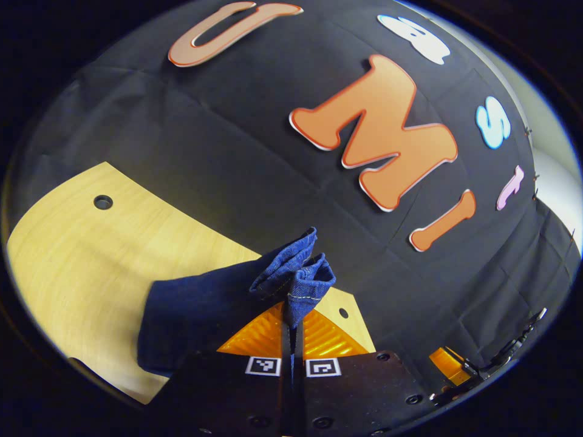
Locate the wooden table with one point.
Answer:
(88,255)

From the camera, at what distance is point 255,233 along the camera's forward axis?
21.88 inches

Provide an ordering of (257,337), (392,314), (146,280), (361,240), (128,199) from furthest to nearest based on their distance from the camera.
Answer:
(392,314), (361,240), (128,199), (146,280), (257,337)

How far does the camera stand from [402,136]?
344 mm

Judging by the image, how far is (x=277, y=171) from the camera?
0.42 meters

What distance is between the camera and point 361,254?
0.60 metres

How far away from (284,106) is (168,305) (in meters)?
0.47

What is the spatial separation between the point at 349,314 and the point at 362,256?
286 millimetres

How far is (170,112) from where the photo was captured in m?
0.30

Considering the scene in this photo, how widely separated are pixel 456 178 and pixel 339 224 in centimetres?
39.6

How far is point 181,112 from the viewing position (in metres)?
0.31

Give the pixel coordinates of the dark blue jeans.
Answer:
[197,309]

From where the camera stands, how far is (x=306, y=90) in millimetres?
297

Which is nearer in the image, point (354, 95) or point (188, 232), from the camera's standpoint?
point (354, 95)

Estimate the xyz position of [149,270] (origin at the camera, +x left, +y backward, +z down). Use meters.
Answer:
(0.283, -0.298, 0.115)

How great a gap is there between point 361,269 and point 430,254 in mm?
278

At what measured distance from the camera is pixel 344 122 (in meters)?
0.34

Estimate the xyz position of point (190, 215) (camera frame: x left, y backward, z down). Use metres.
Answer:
(0.288, -0.504, -0.010)

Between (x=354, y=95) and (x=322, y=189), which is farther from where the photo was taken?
(x=322, y=189)
